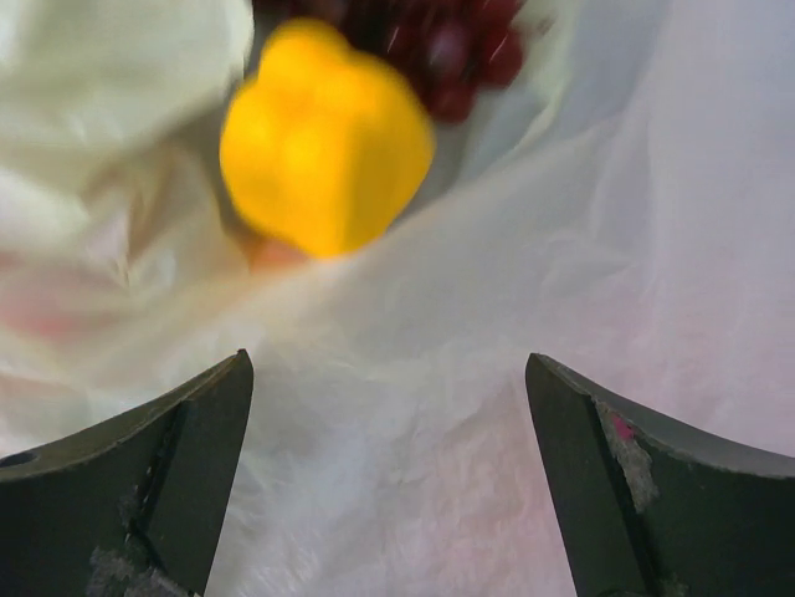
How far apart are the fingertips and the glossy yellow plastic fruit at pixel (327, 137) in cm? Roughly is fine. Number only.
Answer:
7
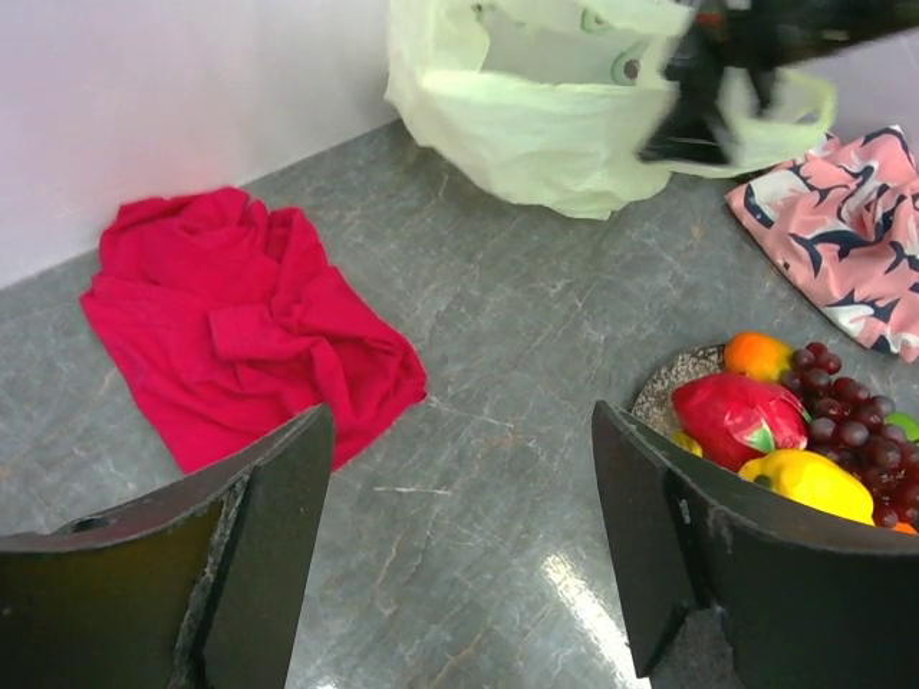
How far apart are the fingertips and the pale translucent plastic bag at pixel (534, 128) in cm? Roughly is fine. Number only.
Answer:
38
